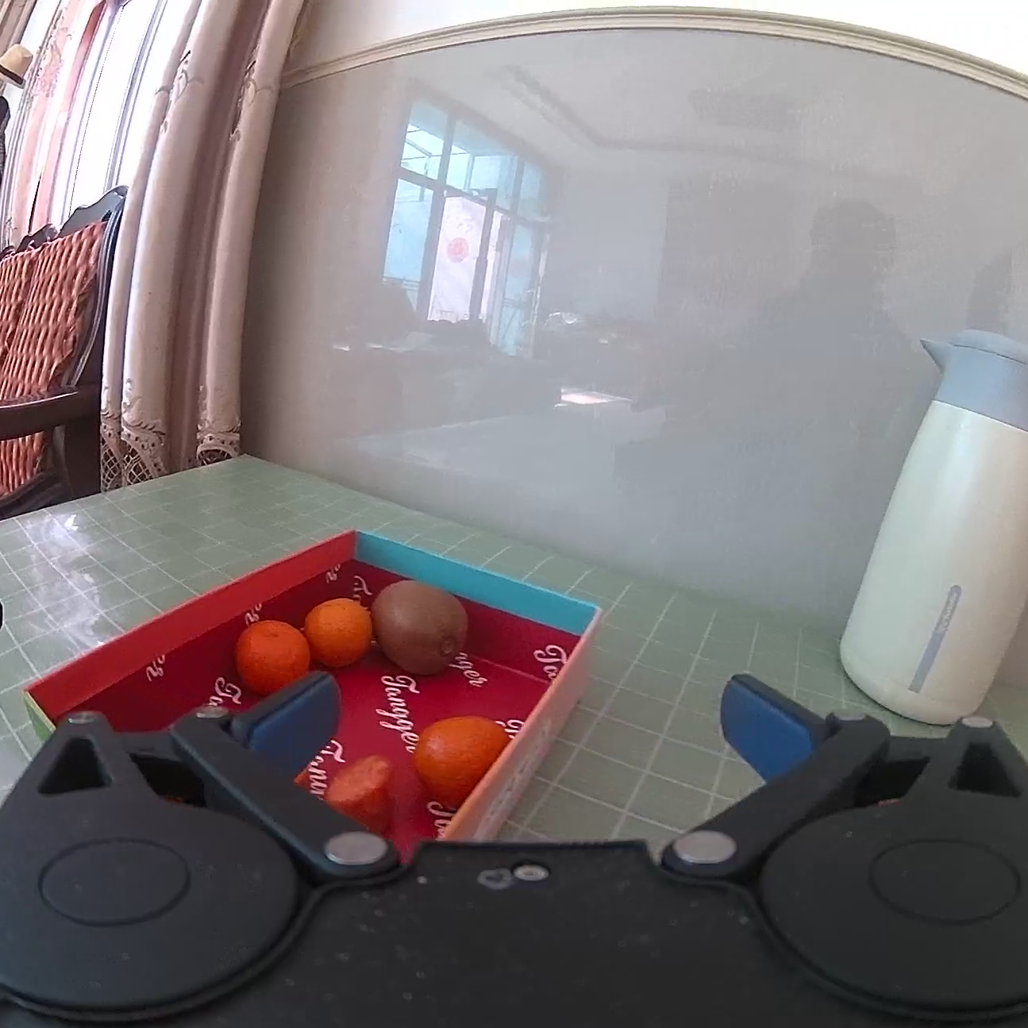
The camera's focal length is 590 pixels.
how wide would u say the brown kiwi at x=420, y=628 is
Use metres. 0.058 metres
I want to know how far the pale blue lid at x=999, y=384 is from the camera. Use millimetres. 280 millimetres
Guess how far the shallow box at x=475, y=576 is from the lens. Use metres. 0.346 metres
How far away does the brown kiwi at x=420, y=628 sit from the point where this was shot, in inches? 12.4 inches
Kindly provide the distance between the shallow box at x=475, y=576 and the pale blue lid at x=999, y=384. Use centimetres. 35.7 centimetres
